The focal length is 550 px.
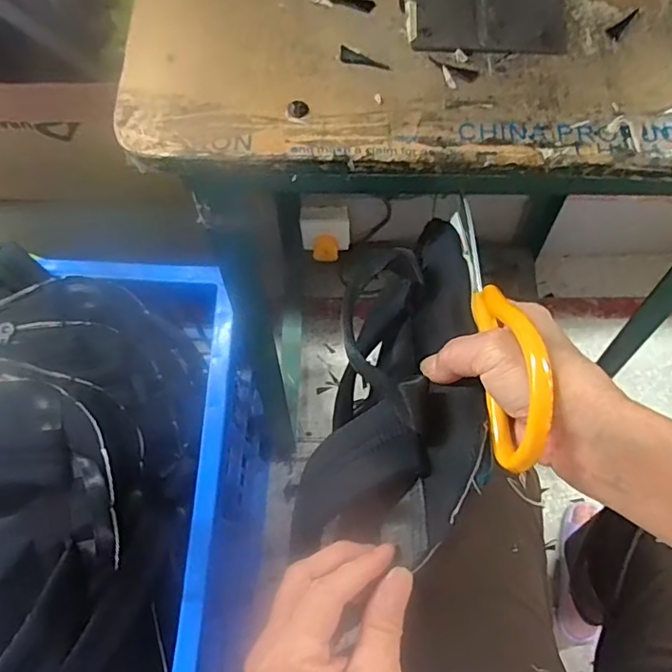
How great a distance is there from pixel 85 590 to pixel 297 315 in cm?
67.7

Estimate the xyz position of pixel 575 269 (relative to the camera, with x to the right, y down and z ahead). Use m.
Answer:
(0.512, -0.137, 1.147)

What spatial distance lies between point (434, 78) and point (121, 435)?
467 millimetres

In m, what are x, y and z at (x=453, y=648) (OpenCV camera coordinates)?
(0.096, 0.254, 0.414)

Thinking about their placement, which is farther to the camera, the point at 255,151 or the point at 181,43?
the point at 181,43

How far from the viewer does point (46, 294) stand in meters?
0.681

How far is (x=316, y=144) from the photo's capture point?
346mm

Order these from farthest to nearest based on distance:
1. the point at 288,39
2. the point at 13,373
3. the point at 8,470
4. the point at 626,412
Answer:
the point at 13,373
the point at 8,470
the point at 288,39
the point at 626,412

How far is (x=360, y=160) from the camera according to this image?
1.122ft

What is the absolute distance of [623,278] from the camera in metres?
1.177

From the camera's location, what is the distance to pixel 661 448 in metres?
0.226

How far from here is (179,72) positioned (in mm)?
375

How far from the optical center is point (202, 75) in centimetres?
37.3

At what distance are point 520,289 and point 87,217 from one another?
879mm

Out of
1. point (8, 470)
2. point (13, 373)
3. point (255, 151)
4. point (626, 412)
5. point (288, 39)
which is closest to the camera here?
point (626, 412)

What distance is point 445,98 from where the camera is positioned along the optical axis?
1.168ft

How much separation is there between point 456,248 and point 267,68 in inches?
6.70

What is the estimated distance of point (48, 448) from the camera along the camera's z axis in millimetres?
529

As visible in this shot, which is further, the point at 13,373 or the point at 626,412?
the point at 13,373

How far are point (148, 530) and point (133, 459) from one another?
8.4cm

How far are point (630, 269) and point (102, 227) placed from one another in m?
1.141

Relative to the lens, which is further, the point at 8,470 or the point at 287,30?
the point at 8,470

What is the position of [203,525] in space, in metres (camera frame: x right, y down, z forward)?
(-0.144, 0.209, 0.591)
